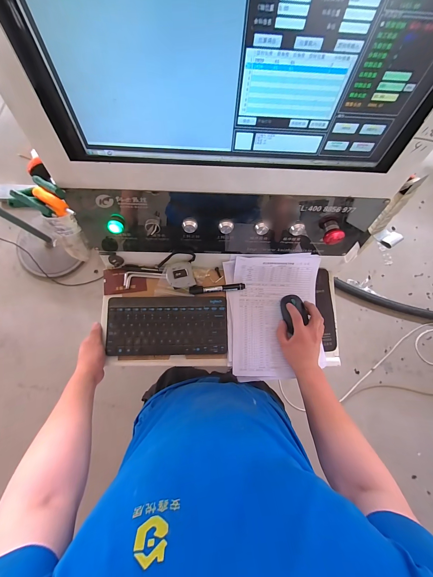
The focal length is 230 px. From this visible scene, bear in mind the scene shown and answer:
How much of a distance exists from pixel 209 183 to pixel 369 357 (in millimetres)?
1603

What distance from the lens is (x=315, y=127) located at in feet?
1.117

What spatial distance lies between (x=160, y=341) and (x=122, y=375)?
1.005 metres

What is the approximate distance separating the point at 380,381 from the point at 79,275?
2.024 meters

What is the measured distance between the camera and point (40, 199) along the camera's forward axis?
402 millimetres

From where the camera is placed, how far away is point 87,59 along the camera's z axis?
0.284m

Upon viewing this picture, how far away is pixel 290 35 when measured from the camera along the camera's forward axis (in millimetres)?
257

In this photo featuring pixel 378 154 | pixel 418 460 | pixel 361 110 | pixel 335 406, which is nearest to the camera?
pixel 361 110

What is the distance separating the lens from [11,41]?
0.253 metres

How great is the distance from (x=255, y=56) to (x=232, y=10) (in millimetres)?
45

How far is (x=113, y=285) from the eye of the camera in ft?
1.909

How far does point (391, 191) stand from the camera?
0.406 meters

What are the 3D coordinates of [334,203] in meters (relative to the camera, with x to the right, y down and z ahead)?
(0.217, -0.157, 0.432)

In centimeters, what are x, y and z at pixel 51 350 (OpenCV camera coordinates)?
(-99.0, 37.5, 140.6)

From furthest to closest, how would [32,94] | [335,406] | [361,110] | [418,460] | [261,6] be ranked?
[418,460], [335,406], [361,110], [32,94], [261,6]

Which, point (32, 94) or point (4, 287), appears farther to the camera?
point (4, 287)

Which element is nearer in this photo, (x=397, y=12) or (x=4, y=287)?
(x=397, y=12)

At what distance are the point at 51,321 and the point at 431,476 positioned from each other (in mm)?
2519

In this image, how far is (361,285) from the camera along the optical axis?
1567 millimetres

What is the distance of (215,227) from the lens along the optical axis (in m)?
0.478

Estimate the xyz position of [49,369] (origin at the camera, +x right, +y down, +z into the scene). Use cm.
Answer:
(-99.2, 48.0, 139.2)

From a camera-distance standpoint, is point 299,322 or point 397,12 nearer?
point 397,12

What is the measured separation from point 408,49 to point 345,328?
1.478 m
